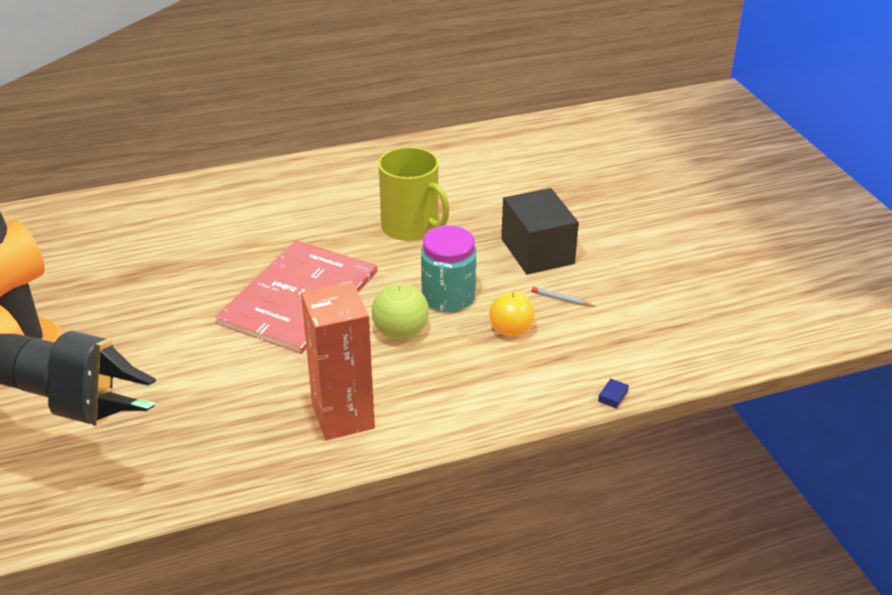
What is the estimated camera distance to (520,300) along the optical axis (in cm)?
148.8

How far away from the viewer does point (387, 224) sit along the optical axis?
1.689 m

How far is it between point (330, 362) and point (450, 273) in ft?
0.931

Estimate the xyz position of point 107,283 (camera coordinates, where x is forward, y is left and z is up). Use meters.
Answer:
(1.608, 0.492, 0.021)

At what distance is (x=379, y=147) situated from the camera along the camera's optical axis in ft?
6.272

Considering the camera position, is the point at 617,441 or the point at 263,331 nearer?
the point at 263,331

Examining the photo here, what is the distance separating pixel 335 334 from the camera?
1.262 metres

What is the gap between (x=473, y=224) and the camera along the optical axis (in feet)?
5.668

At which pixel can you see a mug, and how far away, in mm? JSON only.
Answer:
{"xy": [410, 196], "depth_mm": 1642}

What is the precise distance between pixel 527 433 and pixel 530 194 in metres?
0.430

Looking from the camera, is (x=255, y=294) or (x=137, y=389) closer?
(x=137, y=389)

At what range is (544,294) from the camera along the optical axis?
62.30 inches

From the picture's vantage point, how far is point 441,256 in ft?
4.900

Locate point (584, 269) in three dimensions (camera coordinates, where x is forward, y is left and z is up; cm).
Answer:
(163.7, -20.6, 4.2)

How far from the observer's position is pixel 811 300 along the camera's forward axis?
1.579 m

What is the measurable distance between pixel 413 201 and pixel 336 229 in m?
0.145

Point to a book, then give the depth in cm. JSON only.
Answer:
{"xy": [282, 288], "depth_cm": 157.8}

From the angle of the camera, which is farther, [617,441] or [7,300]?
[617,441]

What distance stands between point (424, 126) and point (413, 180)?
1.739 metres
